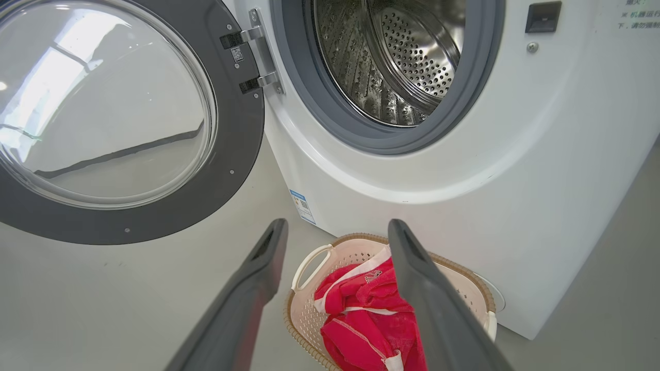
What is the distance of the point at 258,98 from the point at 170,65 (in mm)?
140

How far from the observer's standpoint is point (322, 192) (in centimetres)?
56.8

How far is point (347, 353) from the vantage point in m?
0.38

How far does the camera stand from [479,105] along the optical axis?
0.855 ft

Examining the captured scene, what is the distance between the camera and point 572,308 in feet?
1.38

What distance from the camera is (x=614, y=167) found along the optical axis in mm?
195

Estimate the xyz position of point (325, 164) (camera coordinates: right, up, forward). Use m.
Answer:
(-0.008, 0.039, 0.505)

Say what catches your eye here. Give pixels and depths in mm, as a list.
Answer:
- washing machine (463, 180): 311 mm
- clothes (361, 319): 396 mm
- basket (310, 314): 441 mm

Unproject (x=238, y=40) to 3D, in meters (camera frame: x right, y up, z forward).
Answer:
(-0.146, 0.232, 0.403)

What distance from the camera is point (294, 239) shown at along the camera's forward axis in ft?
2.33

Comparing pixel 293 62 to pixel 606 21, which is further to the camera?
pixel 293 62

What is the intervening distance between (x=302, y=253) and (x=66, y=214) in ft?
1.52

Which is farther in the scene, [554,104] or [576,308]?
[576,308]

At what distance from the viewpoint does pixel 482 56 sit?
0.23 m

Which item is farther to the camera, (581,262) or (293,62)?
(293,62)

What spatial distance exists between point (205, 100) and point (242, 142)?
96 mm

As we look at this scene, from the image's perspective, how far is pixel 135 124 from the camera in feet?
1.28

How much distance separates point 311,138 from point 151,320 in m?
0.58
